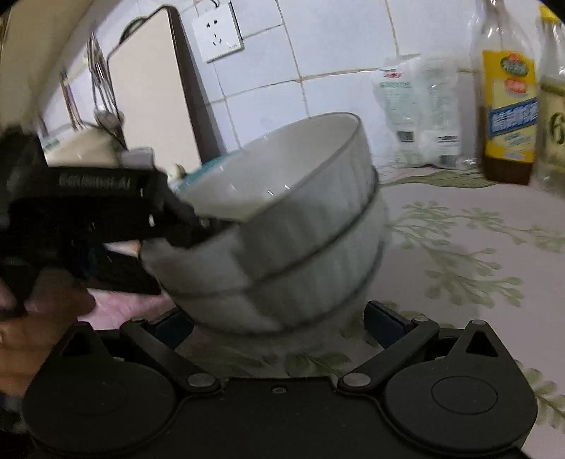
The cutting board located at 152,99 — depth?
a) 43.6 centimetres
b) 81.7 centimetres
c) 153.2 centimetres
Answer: a
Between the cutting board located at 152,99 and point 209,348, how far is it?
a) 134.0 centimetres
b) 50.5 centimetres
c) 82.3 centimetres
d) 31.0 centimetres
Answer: b
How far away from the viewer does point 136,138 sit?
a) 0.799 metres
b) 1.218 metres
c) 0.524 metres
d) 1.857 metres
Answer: c
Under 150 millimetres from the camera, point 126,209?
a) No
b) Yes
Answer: b
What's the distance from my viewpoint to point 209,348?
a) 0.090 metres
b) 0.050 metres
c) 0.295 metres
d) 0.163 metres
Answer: d
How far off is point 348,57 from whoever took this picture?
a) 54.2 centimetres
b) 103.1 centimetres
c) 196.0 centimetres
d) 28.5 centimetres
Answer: d
